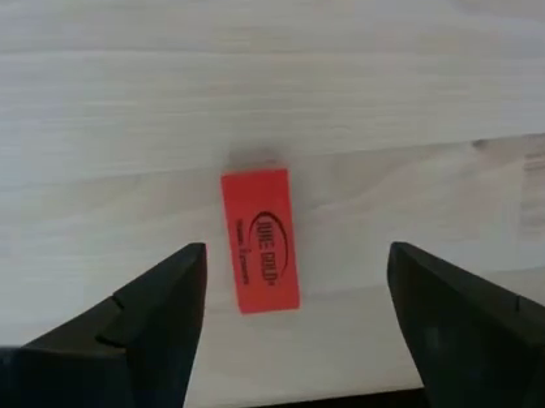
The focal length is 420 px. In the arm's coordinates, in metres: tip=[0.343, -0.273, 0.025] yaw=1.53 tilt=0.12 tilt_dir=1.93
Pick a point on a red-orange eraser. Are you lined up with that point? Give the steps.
Red-orange eraser: at (260, 239)
Spot straight below the gripper: (278, 229)
Error right in the picture ≈ -0.006 m
Error up in the picture ≈ -0.003 m
Picture right, in the arm's axes = (cos(yaw), sin(yaw)) = (cos(1.53), sin(1.53)) = (0.041, 0.999)
Picture up, in the arm's axes = (-sin(yaw), cos(yaw)) = (-0.999, 0.041)
Move = error right × picture right + error up × picture up = -0.006 × (0.041, 0.999) + (-0.003) × (-0.999, 0.041) = (0.003, -0.006) m
Target = tip + move = (0.343, -0.273) + (0.003, -0.006) = (0.346, -0.279) m
Distance to move = √(0.003² + (-0.006)²) = 0.007 m
Lined up (within 0.02 m)? 0.007 < 0.02, so yes
